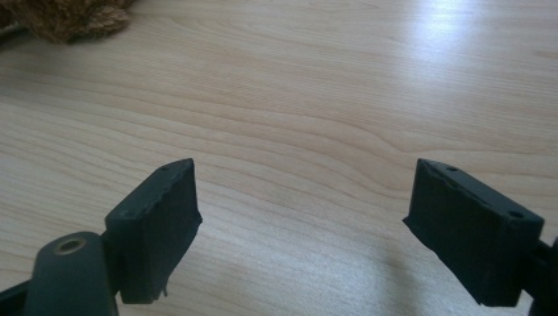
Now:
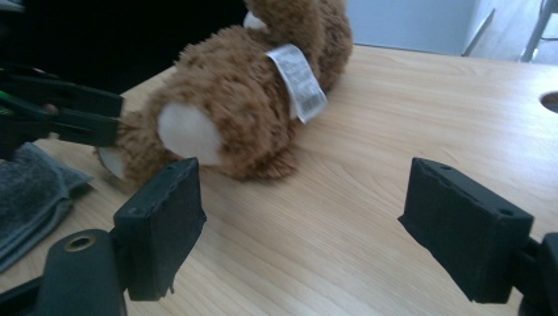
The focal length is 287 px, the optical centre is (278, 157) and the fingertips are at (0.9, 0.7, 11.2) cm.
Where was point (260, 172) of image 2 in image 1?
[83, 27]
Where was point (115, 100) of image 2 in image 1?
out of view
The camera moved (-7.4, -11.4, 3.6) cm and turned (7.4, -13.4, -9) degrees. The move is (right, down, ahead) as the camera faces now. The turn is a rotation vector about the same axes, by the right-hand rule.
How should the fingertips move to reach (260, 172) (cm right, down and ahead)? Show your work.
In image 1: (83, 27)
Lens distortion: small
Without the rotation = (83, 27) rotated by (-7.4, 13.4, 9) degrees = (191, 61)
Shift in y = 61 - 172 = -111 px
Pixels from centre = 61 - 157 = -96 px
Depth = (focal length · move down - pixels from centre · move ahead) / shift = (287 · (-11.4) - (-96) · 3.6) / (-111) = (-3271.8 - (-345.6)) / (-111) = -2926.2 / (-111) = 26.4 cm
Right of the camera = (x - centre x) · depth / focal length = (260 - 278) · 26.4 / 287 = -1.7 cm
Down from the camera = (y - centre y) · depth / focal length = (172 - 157) · 26.4 / 287 = 1.4 cm
Offset = (right, down, depth) - fingertips = (-1.7, 1.4, 26.4) - (0.9, 0.7, 11.2) = (-2.6, 0.7, 15.2) cm
Between the fingers? no
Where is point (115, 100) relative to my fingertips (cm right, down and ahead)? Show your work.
In image 1: out of view, so can't triangulate
Estimated depth ≈ 26.7 cm
Right of the camera = (x - centre x) · depth / focal length = (115 - 278) · 26.7 / 287 = -15.2 cm
Down from the camera = (y - centre y) · depth / focal length = (100 - 157) · 26.7 / 287 = -5.3 cm
Offset = (right, down, depth) - fingertips = (-15.2, -5.3, 26.7) - (0.9, 0.7, 11.2) = (-16.1, -6.0, 15.5) cm
Between the fingers? no
